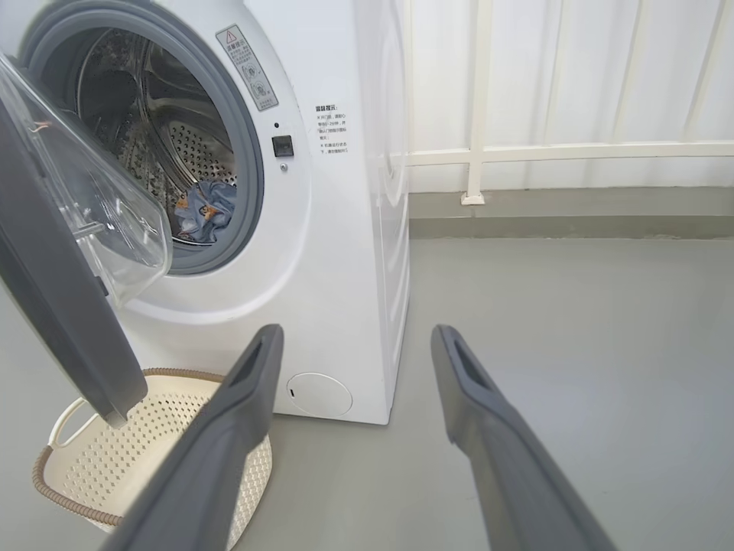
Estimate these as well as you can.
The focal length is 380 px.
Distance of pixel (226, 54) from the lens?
0.348 metres
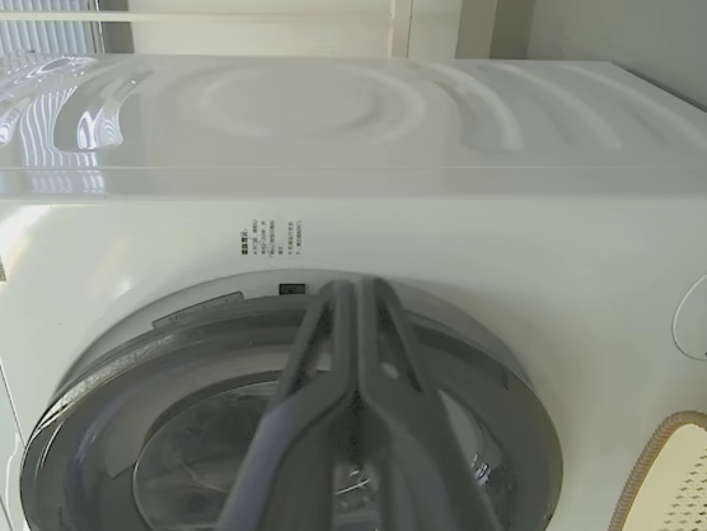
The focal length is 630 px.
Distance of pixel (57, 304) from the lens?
0.456 metres
